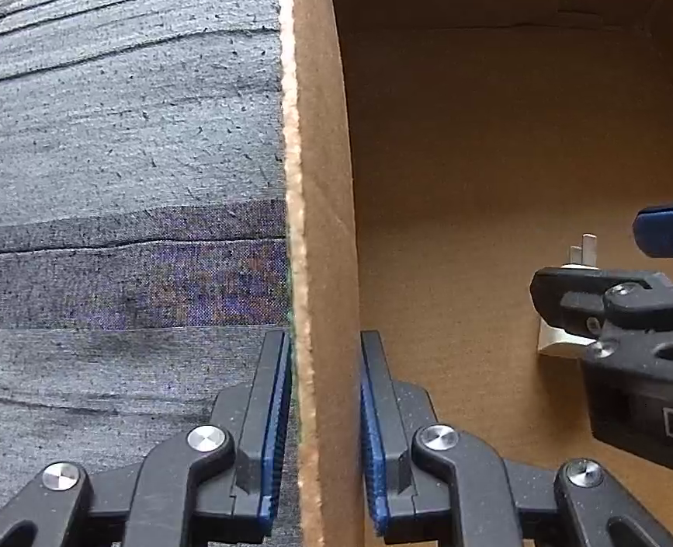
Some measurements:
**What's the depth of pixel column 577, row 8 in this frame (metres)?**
0.215 metres

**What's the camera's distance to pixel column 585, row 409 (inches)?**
6.6 inches

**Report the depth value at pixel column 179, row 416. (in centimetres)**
17.1 centimetres

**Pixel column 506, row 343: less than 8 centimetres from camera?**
No

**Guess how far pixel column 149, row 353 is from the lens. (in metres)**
0.179 metres

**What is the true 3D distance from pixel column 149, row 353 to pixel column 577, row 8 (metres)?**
0.279 metres

